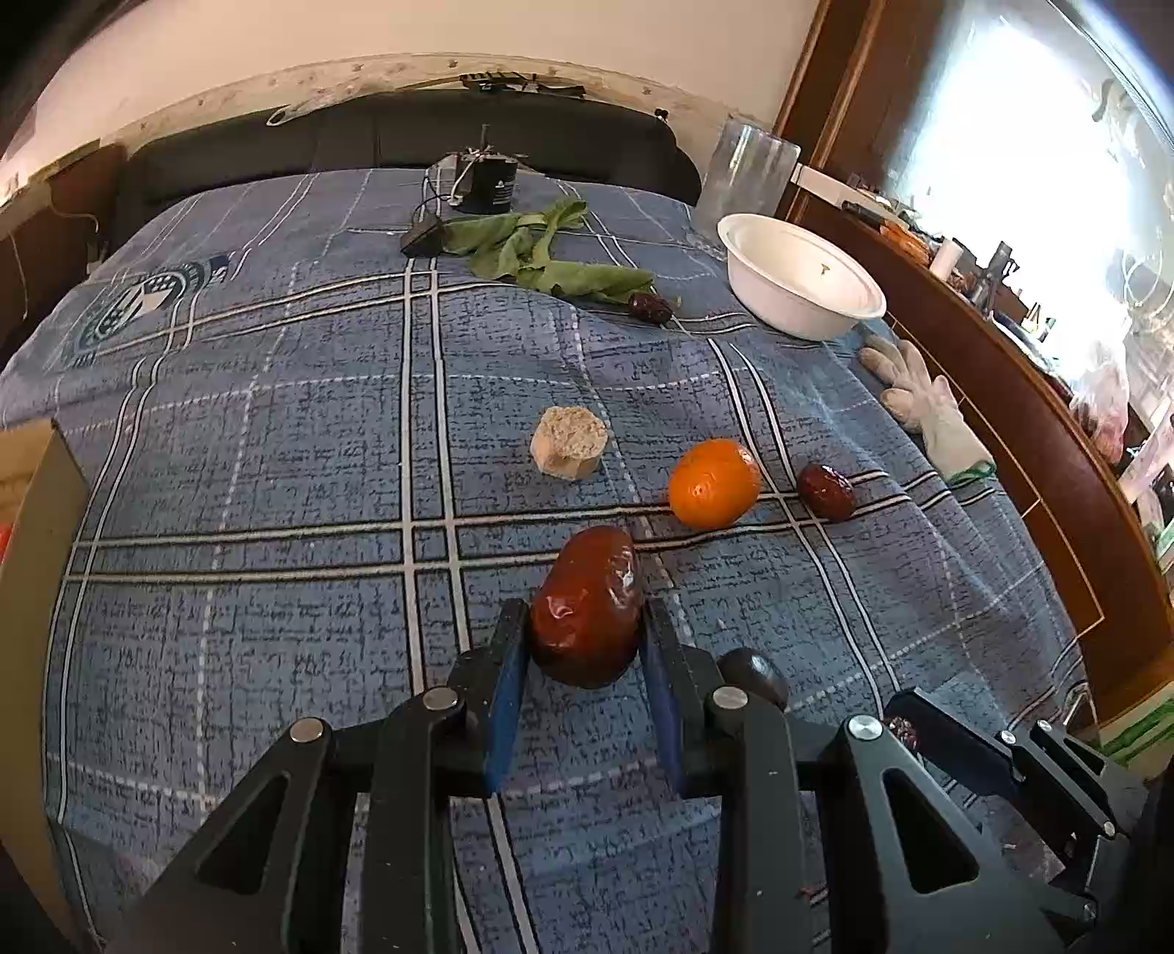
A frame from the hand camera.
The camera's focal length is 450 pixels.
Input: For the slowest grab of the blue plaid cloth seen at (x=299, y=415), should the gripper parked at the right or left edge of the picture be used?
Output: right
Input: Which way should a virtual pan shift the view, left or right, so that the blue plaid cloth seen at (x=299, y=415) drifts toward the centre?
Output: left
